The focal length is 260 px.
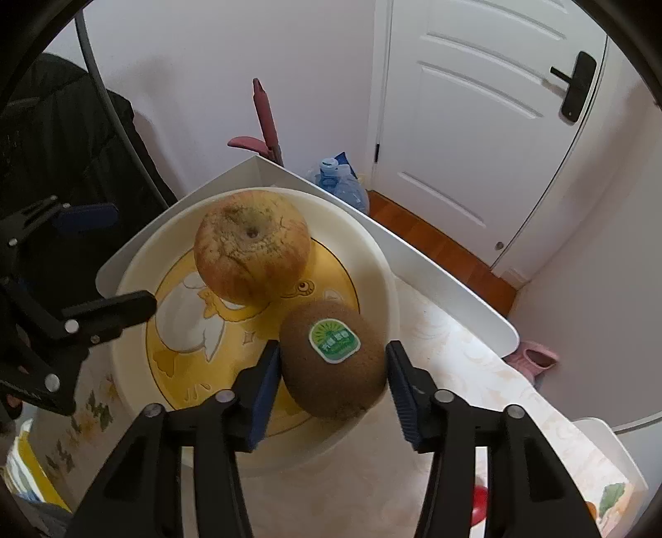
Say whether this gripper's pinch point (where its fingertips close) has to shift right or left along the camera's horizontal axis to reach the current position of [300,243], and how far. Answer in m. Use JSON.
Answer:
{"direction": "left", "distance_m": 0.019}

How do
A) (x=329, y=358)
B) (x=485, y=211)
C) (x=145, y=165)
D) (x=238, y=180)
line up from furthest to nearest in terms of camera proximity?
(x=485, y=211) > (x=145, y=165) > (x=238, y=180) > (x=329, y=358)

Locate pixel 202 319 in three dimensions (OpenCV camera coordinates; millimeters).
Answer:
(-94, 27, 165)

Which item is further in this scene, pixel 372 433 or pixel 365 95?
pixel 365 95

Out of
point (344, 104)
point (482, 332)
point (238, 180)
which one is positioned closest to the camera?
point (482, 332)

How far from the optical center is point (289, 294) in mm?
174

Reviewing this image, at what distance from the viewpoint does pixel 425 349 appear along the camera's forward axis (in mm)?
159

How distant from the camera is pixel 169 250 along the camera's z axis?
0.18 m

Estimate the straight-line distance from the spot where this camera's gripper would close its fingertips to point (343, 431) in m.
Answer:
0.04

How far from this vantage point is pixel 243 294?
131 millimetres

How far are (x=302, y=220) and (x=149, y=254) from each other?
132mm

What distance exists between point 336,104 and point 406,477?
41.40 inches

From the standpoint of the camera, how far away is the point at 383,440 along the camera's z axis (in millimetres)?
131

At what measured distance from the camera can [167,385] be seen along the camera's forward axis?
0.14m

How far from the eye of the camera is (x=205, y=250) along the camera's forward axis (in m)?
0.12

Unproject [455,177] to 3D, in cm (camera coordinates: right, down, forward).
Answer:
(52.3, -44.4, 91.8)

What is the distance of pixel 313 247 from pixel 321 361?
0.11 meters

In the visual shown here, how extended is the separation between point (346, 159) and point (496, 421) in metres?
1.17

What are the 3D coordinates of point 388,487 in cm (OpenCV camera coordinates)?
(3.5, 12.5, 11.5)

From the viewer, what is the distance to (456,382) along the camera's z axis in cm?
14.6

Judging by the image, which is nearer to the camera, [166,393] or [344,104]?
[166,393]

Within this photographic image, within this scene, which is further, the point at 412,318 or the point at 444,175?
the point at 444,175

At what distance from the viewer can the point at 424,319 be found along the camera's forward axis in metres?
0.17

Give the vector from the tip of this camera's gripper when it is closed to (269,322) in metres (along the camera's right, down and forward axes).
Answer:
(-0.043, -0.010, 0.036)

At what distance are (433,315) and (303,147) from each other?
2.879ft

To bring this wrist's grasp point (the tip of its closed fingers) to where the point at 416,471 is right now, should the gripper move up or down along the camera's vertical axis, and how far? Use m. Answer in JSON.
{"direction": "down", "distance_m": 0.081}

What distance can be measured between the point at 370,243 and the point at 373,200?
1236 mm
